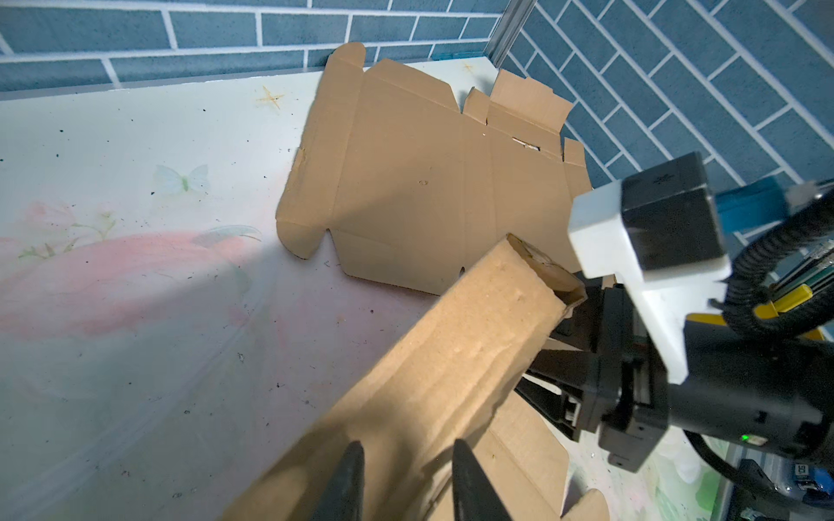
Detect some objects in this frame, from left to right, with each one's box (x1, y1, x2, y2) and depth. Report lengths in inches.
1. flattened cardboard box: [224, 236, 585, 521], 4.8 in
2. flattened cardboard box: [276, 43, 591, 294], 14.4 in

